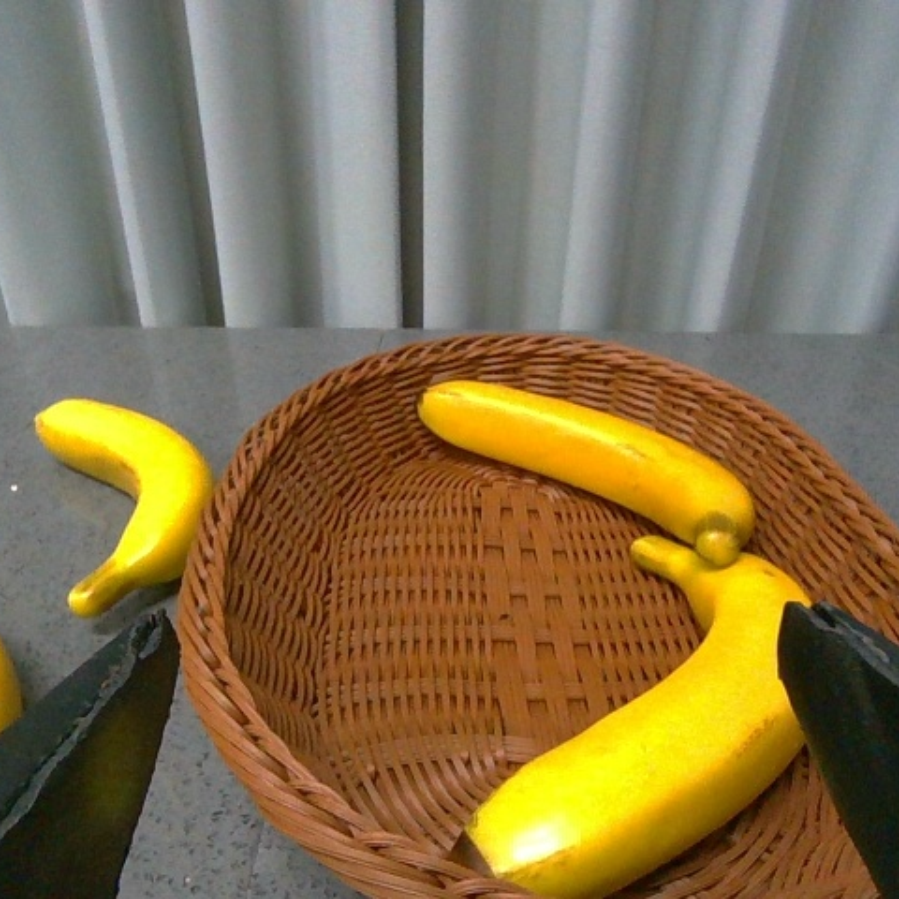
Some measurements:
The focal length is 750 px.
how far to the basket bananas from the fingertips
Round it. 11 inches
